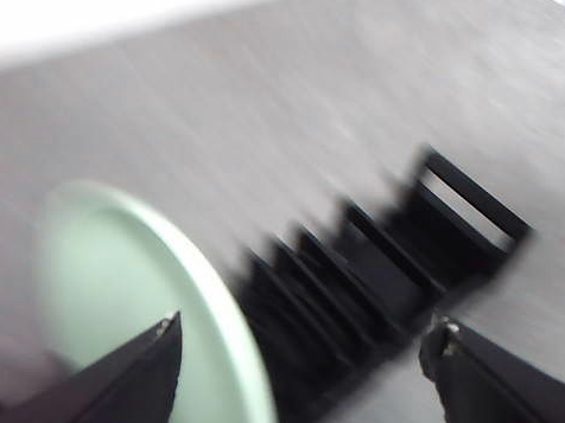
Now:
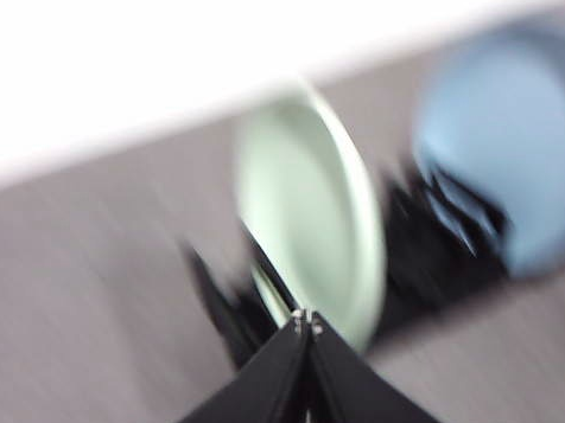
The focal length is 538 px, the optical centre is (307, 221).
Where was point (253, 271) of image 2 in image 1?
hidden
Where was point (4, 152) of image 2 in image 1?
out of view
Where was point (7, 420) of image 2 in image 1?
out of view
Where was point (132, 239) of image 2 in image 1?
out of view
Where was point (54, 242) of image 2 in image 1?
out of view
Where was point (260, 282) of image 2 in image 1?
hidden
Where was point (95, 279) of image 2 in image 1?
out of view
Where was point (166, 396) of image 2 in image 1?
out of view
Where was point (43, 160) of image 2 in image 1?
out of view
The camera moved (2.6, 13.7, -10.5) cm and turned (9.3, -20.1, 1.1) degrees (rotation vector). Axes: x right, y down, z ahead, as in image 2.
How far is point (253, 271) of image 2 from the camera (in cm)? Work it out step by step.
Match in image 1: hidden, so can't triangulate
Depth by eye ≈ 47.5 cm
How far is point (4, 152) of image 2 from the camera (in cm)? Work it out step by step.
Match in image 1: out of view, so can't triangulate
Depth by eye ≈ 73.3 cm
